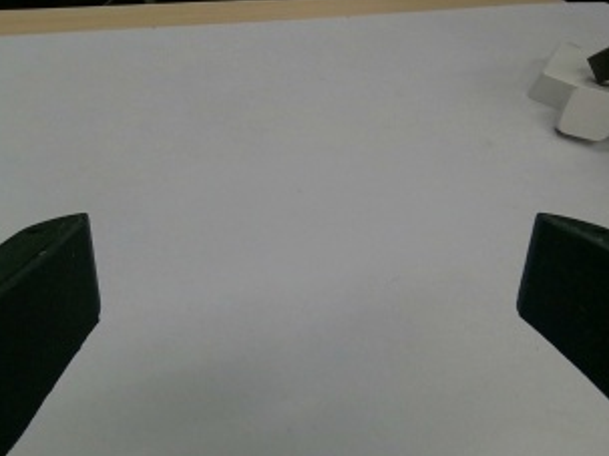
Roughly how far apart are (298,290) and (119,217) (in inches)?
4.31

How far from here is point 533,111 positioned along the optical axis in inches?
15.04

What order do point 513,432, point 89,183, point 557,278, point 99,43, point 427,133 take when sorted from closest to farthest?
point 557,278, point 513,432, point 89,183, point 427,133, point 99,43

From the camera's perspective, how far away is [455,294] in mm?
240

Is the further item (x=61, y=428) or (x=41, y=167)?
(x=41, y=167)

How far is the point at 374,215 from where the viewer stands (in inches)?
10.62

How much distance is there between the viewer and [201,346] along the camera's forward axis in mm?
198

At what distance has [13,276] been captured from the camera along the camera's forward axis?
0.063 metres

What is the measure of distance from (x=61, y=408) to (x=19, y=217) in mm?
116

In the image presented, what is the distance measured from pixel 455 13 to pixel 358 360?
450 millimetres

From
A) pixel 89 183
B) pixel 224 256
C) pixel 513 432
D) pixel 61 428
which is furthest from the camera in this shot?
pixel 89 183

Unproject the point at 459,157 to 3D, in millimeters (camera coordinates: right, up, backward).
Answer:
(111, 51, -320)

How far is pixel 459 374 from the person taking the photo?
209 millimetres

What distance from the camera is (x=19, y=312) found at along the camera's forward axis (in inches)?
2.49

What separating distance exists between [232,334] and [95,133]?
17.8 centimetres

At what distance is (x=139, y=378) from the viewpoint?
185 millimetres

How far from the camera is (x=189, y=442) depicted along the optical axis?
0.171 metres

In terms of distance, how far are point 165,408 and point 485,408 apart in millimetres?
141

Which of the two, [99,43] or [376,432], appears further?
[99,43]

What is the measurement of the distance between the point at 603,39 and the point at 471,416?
518 millimetres

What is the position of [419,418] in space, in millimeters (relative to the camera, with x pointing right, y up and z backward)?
(50, -83, -193)

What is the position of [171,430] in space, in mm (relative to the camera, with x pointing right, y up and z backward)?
(-54, -82, -173)

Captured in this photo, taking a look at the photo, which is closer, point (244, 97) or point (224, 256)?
point (224, 256)
